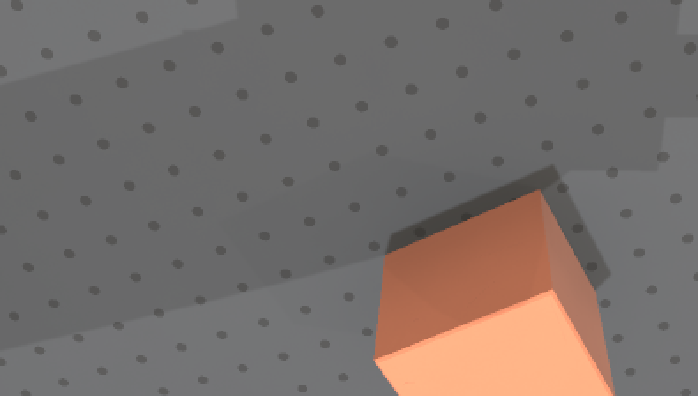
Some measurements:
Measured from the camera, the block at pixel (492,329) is 9.9 inches away.
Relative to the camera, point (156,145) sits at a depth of 11.5 inches.
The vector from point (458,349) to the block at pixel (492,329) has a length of 0.4 inches.
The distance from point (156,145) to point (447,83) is 3.3 inches.
